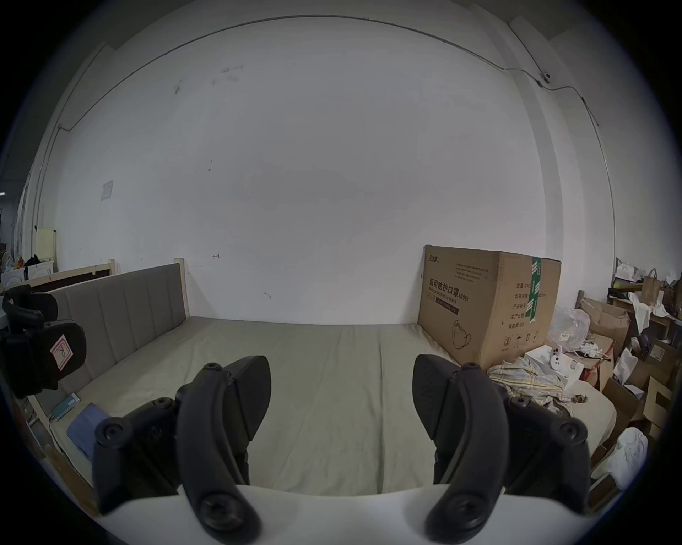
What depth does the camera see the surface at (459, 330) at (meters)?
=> Around 0.764 metres.
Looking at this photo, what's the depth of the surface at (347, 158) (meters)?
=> Around 1.031 metres.
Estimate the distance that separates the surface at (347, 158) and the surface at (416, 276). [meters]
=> Around 0.809 metres.
